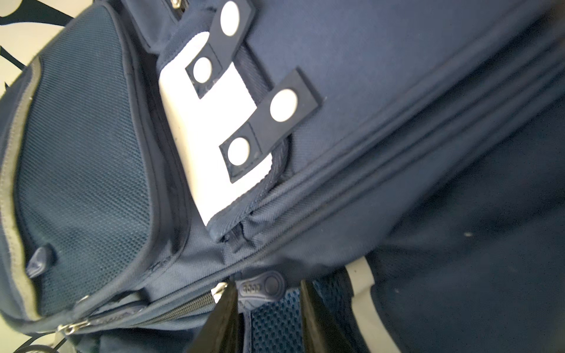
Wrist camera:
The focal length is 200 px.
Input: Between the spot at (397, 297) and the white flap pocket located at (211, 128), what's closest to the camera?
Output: The spot at (397, 297), it seems.
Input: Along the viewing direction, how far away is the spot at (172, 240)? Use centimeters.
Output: Estimated at 11.4 centimeters.
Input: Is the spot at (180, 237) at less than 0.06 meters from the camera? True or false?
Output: false
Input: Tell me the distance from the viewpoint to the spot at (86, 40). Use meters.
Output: It's 0.163 meters away.
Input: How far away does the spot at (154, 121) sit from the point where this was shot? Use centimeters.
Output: 12.9 centimeters, roughly.
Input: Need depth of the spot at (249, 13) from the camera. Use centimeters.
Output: About 9.5 centimeters.
